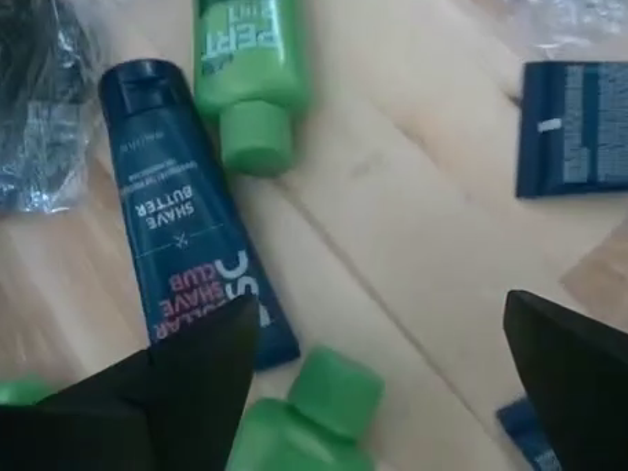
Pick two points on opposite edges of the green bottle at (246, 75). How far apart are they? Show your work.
Real size ≈ 3.6 cm
Opposite edges: (195, 76), (307, 74)
Size in the image = sqrt((307 - 195)^2 + (76 - 74)^2) = 112 px
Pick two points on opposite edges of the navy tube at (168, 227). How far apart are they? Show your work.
Real size ≈ 3.4 cm
Opposite edges: (129, 244), (232, 201)
Size in the image = sqrt((232 - 129)^2 + (244 - 201)^2) = 112 px
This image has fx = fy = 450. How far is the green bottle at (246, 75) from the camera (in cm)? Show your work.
Distance = focal length * real size / size in the image = 450 * 3.6 / 112 = 14.5 cm
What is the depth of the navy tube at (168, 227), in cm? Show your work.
Distance = focal length * real size / size in the image = 450 * 3.4 / 112 = 13.7 cm
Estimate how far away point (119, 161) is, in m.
0.138
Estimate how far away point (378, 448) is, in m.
0.126
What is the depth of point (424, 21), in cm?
15.6
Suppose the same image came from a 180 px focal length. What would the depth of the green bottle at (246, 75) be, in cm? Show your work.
Distance = focal length * real size / size in the image = 180 * 3.6 / 112 = 5.8 cm
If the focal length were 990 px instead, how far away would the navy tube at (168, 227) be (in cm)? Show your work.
Distance = focal length * real size / size in the image = 990 * 3.4 / 112 = 30.1 cm
